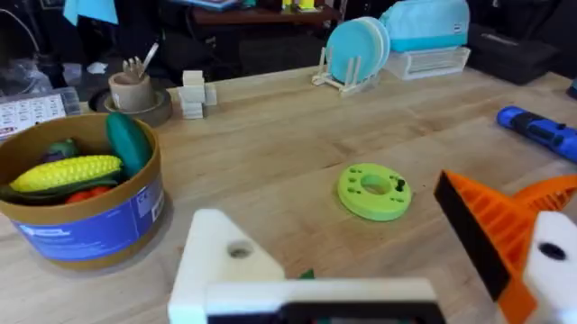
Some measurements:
Which object has the greater depth, the point at <227, 43> or the point at <212, 89>? Use a full sentence. -> As for the point at <227, 43> and the point at <212, 89>, the farther away is the point at <227, 43>.
Find the distance between the point at <21, 20> and the camera. No need to be exact. Use a full sentence. -> The depth of the point at <21, 20> is 245 cm.
what is distance between the point at <74, 59> and the point at <21, 20>
No need to be exact. Reply in plain English. -> Straight-line distance, the point at <74, 59> to the point at <21, 20>: 40 cm.
What is the distance between the point at <227, 43> and the point at <212, 89>, measured point to point? No need to be exact. Use a full sentence. -> The estimated distance from the point at <212, 89> to the point at <227, 43> is 112 cm.
How much is the distance from the point at <268, 185> to the point at <518, 183>? No need to be exact. Use a full sentence. -> The vector from the point at <268, 185> to the point at <518, 183> has a length of 36 cm.
distance camera the point at <280, 247>
No need to be exact. Use a full sentence. -> From where the picture was taken, the point at <280, 247> is about 35 cm away.
Of the point at <518, 183> and the point at <74, 59>, which sits deeper in the scene? Use a full sentence. -> Ranking the point at <518, 183> and the point at <74, 59> by depth, the farther comes out as the point at <74, 59>.
